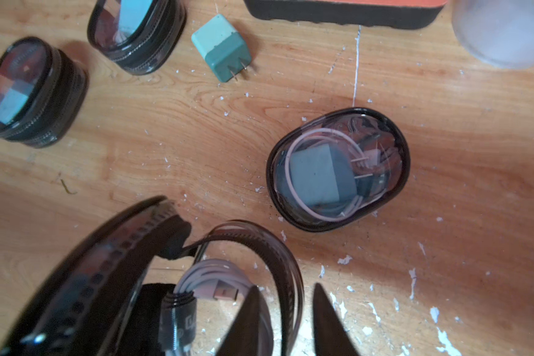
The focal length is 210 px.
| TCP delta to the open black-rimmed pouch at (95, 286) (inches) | left 2.2 / up 1.4 / back 0.9 |
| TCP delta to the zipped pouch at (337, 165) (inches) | right 1.4 / up 1.1 / forward 3.0 |
